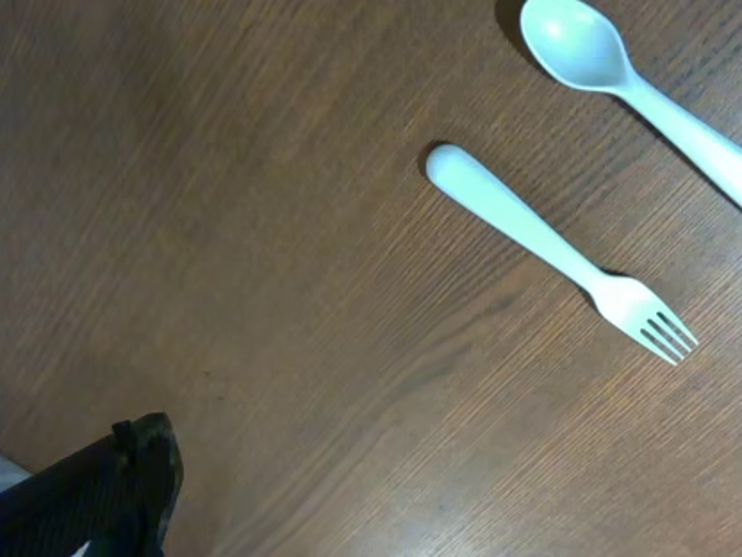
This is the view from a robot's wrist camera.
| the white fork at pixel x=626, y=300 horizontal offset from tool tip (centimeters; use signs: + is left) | -8.5 |
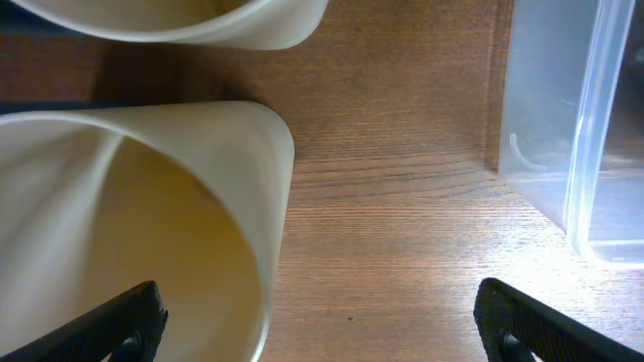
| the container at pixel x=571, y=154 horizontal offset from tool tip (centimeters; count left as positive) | -10.9 |
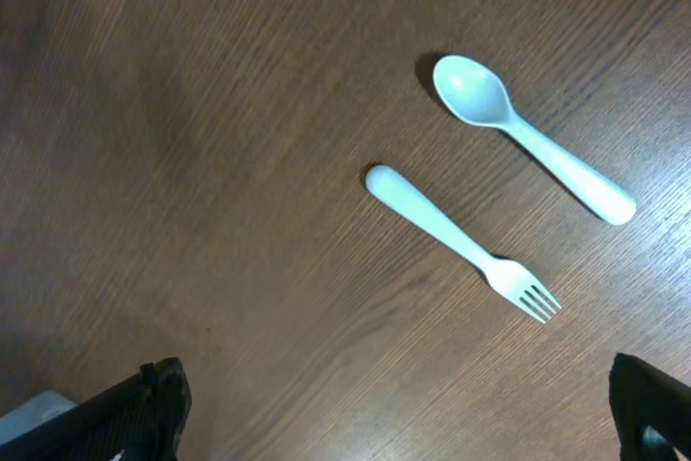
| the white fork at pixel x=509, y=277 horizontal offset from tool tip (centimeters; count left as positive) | -8.5 |
